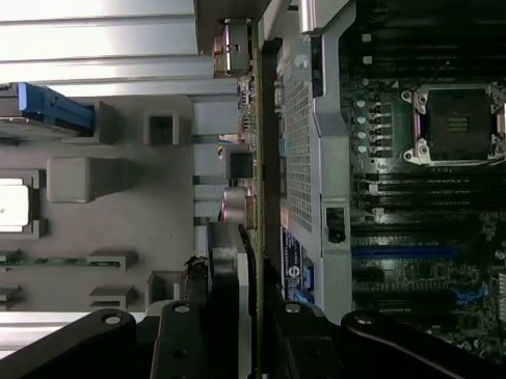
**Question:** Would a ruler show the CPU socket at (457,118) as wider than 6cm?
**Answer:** Yes.

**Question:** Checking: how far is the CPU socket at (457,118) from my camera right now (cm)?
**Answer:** 37.2cm.

